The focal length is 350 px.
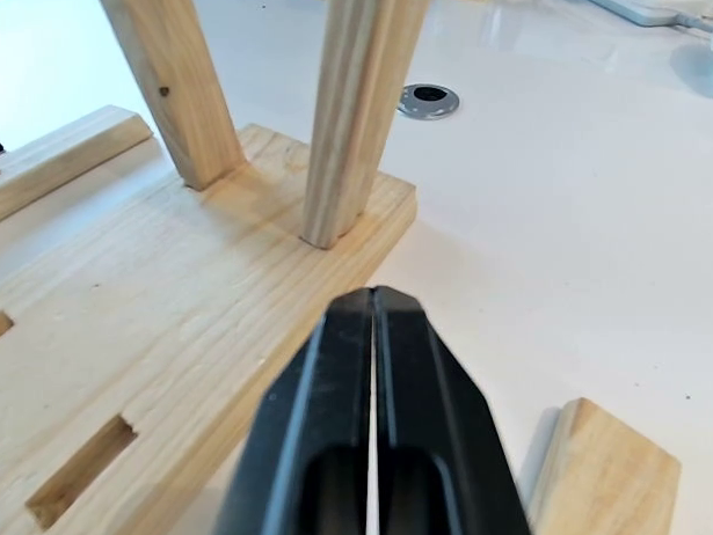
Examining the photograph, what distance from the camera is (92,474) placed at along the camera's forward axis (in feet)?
0.385

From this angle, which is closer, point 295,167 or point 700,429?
point 700,429

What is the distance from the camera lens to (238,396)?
13.1 cm

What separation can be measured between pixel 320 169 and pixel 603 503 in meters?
0.156

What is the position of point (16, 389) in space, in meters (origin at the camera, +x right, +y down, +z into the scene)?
(-0.130, 0.047, 0.133)

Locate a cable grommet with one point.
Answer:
(428, 100)

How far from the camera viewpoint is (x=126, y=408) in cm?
12.7

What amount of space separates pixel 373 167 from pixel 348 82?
48 millimetres

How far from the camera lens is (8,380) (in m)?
0.136

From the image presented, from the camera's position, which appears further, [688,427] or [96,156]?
[96,156]

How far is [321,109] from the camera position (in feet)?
0.432

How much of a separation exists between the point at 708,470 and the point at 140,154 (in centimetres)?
36.9

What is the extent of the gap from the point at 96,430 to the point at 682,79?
1.713 ft

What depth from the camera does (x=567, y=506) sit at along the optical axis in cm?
11.0

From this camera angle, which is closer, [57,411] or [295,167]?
[57,411]

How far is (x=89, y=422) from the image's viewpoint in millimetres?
124

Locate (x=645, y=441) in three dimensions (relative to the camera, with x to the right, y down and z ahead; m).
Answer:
(0.105, 0.064, 0.123)

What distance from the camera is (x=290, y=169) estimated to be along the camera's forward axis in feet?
0.732
